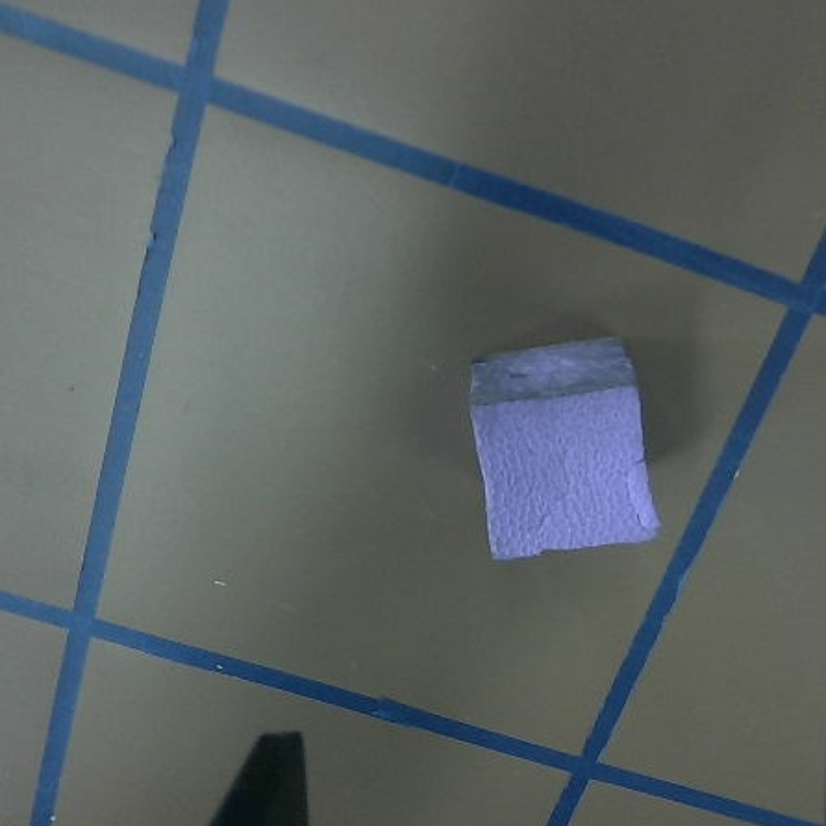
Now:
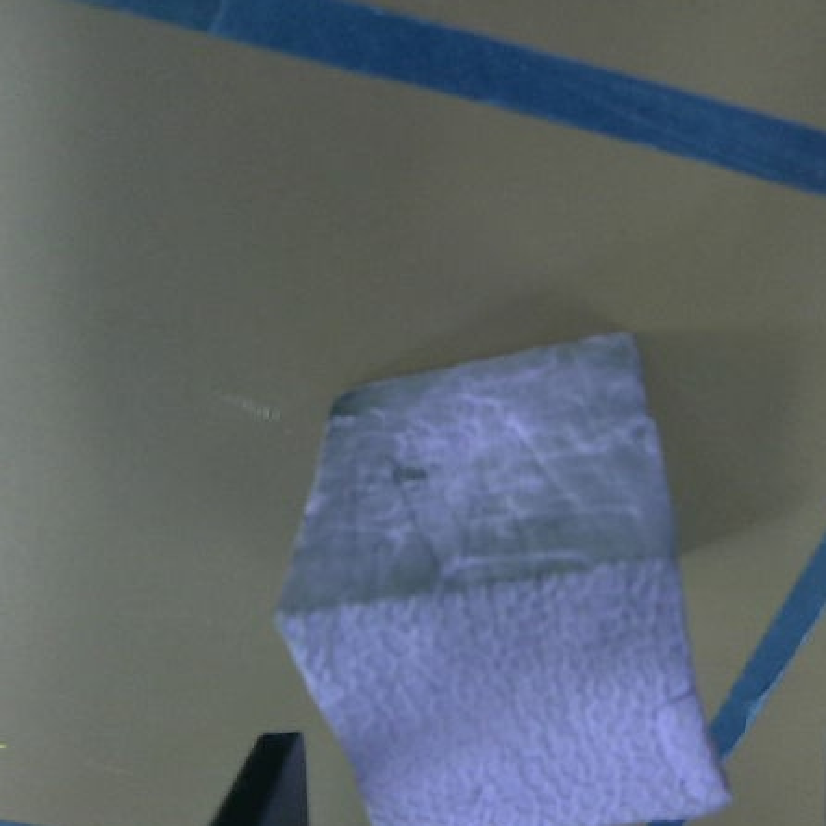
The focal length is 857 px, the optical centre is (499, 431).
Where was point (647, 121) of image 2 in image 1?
[630, 238]
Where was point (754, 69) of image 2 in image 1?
[677, 219]
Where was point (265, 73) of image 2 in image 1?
[467, 204]
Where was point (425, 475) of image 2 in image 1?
[525, 375]
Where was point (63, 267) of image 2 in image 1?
[353, 284]
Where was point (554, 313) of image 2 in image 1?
[583, 325]
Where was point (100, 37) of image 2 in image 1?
[399, 184]
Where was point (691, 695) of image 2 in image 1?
[643, 461]
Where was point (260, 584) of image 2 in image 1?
[408, 473]
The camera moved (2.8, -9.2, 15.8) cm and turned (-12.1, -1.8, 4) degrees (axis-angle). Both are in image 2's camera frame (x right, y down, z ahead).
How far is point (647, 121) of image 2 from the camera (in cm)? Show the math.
In image 1: (630, 238)
Lens distortion: small
With the camera's turn undone = (630, 238) rotated by (12.1, 1.8, -4) degrees = (647, 23)
Shift in y = 23 - 121 = -98 px
Pixels from centre = 23 - 431 = -408 px
Depth = (focal length · move down - pixels from centre · move ahead) / shift = (857 · (-9.2) - (-408) · 15.8) / (-98) = (-7884.4 - (-6446.4)) / (-98) = -1438 / (-98) = 14.7 cm
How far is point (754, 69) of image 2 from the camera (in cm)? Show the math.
In image 1: (677, 219)
Lens distortion: small
With the camera's turn undone = (677, 219) rotated by (12.1, 1.8, -4) degrees = (698, -4)
Shift in y = -4 - 69 = -73 px
Pixels from centre = -4 - 431 = -435 px
Depth = (focal length · move down - pixels from centre · move ahead) / shift = (857 · (-9.2) - (-435) · 15.8) / (-73) = (-7884.4 - (-6873)) / (-73) = -1011.4 / (-73) = 13.9 cm
